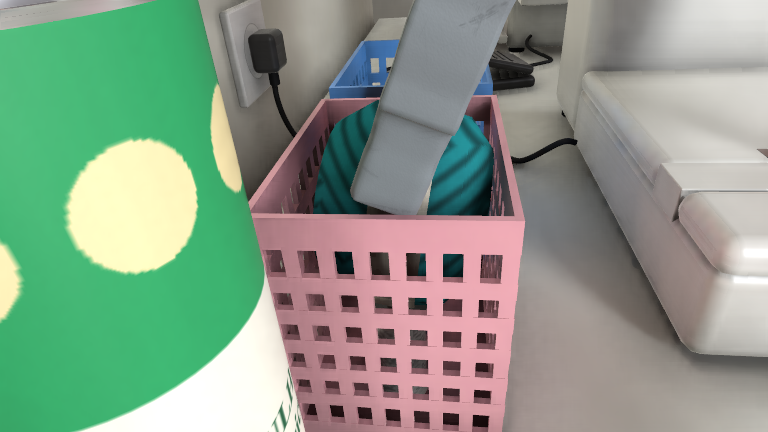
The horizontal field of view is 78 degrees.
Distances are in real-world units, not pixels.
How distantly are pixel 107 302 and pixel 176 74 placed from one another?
3.6cm

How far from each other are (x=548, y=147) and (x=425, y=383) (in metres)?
0.307

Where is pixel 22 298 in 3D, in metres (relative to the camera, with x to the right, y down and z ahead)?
(-0.050, 0.011, 0.066)

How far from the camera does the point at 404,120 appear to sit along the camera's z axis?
147mm

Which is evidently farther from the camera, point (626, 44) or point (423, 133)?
point (626, 44)

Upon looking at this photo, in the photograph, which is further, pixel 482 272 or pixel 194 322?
pixel 482 272

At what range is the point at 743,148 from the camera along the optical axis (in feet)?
0.975

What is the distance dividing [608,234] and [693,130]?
9.2 centimetres

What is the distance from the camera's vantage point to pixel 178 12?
73 millimetres

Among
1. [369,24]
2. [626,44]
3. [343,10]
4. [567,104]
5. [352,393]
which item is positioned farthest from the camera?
[369,24]

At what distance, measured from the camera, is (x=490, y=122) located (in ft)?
0.879

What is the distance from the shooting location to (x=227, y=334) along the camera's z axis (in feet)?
0.308

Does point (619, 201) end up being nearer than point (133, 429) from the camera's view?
No

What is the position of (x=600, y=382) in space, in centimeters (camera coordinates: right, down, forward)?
(11.6, 8.9, 25.6)

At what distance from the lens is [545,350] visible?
0.277 metres

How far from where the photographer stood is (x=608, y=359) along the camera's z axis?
0.268m

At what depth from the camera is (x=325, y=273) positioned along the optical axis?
181 mm

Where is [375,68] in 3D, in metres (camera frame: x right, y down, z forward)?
(-0.014, -0.252, 0.818)

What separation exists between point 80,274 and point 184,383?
3.0cm

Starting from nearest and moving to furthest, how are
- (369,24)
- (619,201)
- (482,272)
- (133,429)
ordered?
(133,429) → (482,272) → (619,201) → (369,24)

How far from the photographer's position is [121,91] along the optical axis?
0.213 feet

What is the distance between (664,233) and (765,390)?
0.092m

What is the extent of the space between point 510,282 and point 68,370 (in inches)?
5.36
